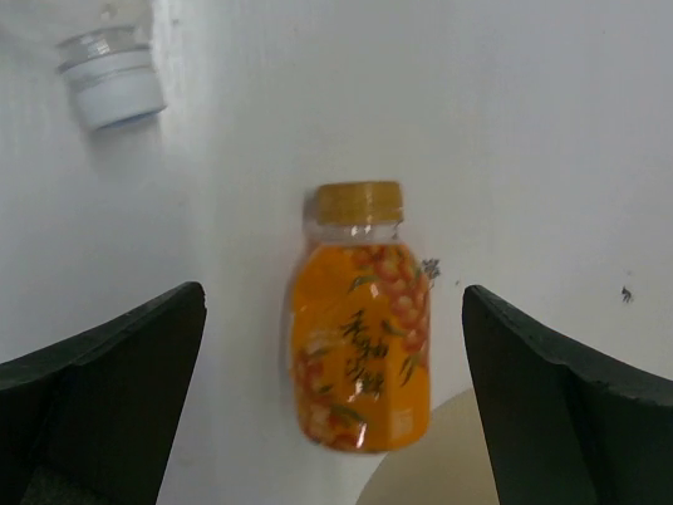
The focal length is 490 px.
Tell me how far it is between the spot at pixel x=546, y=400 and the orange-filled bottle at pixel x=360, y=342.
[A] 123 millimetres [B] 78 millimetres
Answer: [A]
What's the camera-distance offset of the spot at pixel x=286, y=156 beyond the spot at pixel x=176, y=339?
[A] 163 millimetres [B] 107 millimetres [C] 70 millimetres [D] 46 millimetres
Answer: [B]
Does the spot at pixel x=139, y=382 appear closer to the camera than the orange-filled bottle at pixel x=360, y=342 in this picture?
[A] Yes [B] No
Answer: [A]
